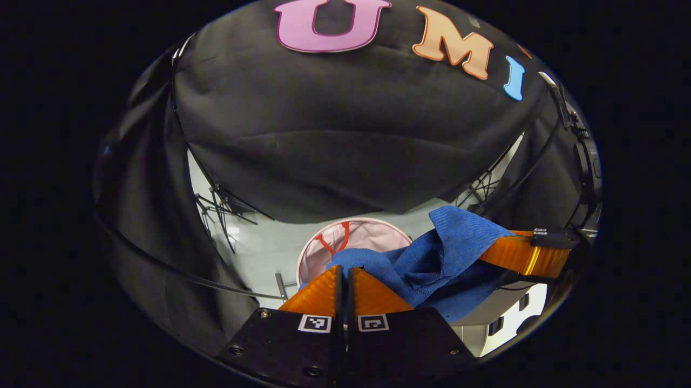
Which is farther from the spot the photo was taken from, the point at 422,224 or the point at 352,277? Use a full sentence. Of the point at 422,224 and the point at 352,277, the one farther from the camera is the point at 422,224.
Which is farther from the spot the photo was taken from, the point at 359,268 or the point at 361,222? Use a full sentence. Of the point at 359,268 and the point at 361,222, the one farther from the camera is the point at 361,222.
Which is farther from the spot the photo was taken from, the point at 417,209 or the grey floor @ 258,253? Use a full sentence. Of the point at 417,209 and the grey floor @ 258,253, the one farther from the camera is the point at 417,209.
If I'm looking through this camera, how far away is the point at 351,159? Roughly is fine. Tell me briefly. The depth of the point at 351,159 is 57 cm.
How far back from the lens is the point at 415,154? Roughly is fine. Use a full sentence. The camera's distance to the point at 415,154 comes out to 57 cm.
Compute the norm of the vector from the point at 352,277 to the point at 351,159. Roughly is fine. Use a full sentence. distance from the point at 352,277 to the point at 351,159 is roughly 50 cm
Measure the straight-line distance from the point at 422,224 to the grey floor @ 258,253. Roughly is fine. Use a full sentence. The distance separating the point at 422,224 and the grey floor @ 258,253 is roughly 107 cm.
